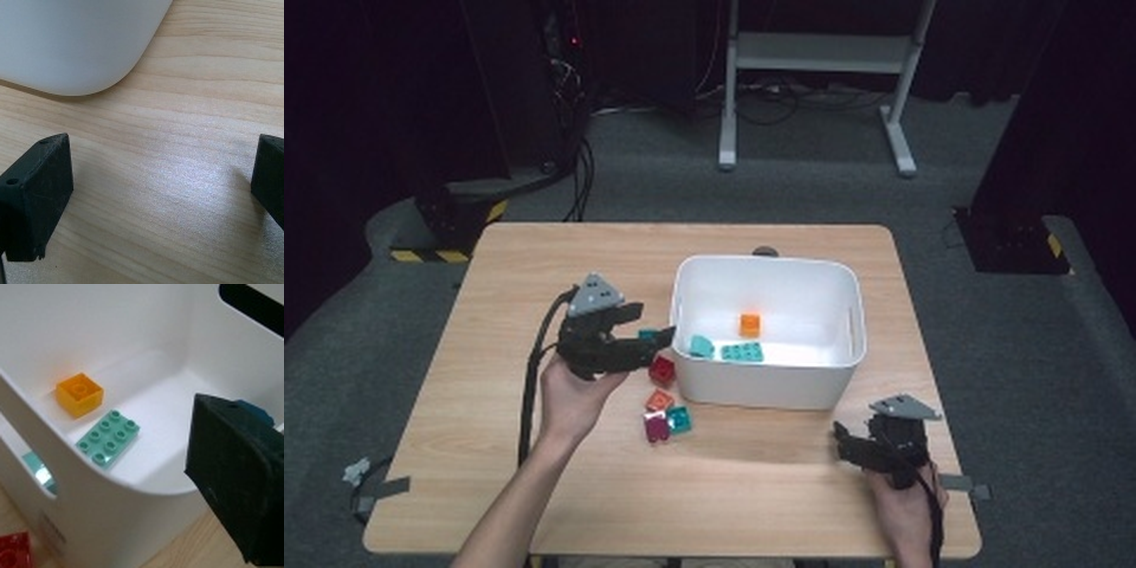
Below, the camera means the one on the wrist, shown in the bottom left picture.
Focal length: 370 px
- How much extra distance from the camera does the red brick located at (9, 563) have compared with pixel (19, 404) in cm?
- 7.5 cm
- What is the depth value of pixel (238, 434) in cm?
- 8.5 cm
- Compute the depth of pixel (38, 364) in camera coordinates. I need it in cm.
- 30.6 cm
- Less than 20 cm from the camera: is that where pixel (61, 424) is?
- No
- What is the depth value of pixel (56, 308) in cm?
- 27.9 cm
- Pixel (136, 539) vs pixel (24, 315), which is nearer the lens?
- Pixel (136, 539)
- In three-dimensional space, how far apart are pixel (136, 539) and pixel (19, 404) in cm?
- 8.6 cm
